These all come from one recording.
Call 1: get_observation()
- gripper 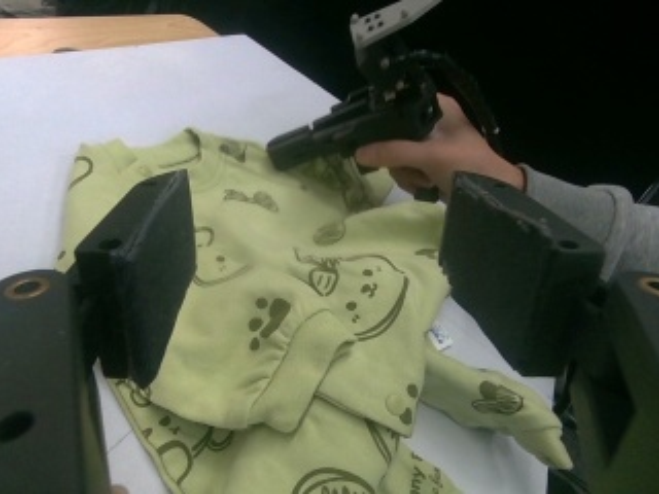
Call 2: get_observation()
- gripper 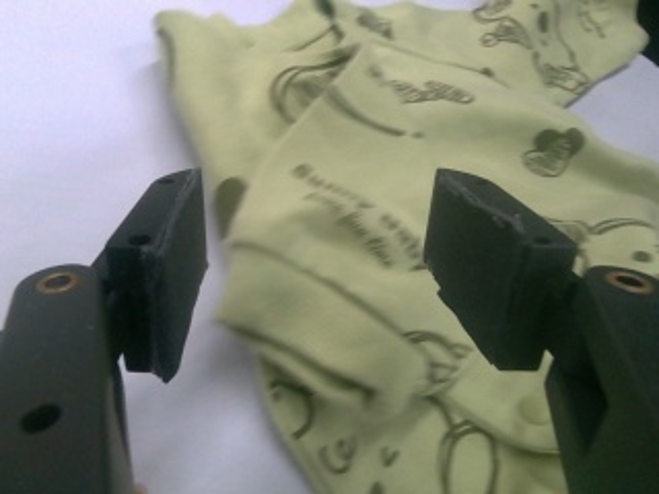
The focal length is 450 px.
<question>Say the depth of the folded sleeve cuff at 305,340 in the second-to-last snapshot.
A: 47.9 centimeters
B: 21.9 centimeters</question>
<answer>B</answer>
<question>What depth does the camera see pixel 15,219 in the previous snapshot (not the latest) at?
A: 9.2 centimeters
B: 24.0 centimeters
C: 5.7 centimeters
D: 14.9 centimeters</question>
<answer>B</answer>
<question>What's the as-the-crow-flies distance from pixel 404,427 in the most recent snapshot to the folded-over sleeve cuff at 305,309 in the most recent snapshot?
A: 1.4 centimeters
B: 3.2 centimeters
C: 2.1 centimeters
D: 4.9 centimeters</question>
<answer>D</answer>
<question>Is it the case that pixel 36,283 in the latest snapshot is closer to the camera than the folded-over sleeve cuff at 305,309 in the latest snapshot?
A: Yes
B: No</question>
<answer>A</answer>
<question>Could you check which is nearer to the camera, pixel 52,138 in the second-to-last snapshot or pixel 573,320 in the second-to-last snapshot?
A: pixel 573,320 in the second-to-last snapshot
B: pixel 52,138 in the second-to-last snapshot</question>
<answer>A</answer>
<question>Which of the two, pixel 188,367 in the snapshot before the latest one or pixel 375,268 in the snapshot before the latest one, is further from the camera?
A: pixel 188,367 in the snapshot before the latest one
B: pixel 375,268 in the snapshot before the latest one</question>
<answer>B</answer>
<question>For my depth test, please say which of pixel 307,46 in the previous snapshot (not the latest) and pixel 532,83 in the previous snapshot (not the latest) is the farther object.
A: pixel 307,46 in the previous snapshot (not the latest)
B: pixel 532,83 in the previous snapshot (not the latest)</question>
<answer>A</answer>
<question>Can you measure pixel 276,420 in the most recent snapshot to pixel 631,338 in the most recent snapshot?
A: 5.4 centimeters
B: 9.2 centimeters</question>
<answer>B</answer>
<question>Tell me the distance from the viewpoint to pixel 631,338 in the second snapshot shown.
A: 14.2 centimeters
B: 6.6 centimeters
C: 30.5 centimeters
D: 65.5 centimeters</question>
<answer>B</answer>
